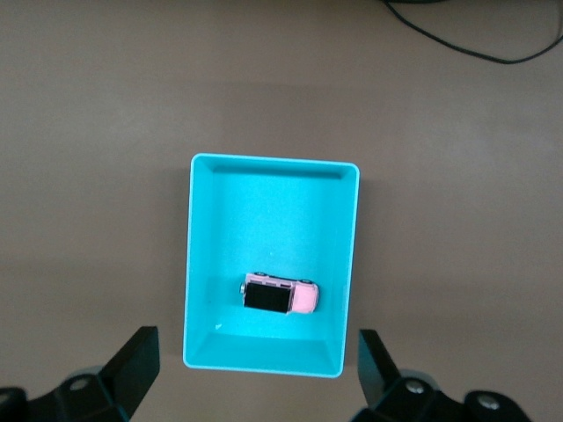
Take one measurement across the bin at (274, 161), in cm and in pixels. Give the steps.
Real size ≈ 23.5 cm
Opposite edges: (186, 259), (351, 271)
Size in pixels = √((351 - 186)² + (271 - 259)²) = 165 px
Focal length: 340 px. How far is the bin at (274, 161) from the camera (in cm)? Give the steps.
Depth = focal length × real size / size in pixels = 340 × 23.5 / 165 = 48.4 cm
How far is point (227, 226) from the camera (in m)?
0.575
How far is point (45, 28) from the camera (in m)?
0.564
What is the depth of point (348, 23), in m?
0.554
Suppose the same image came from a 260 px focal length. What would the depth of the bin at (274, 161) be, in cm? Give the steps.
Depth = focal length × real size / size in pixels = 260 × 23.5 / 165 = 37.0 cm
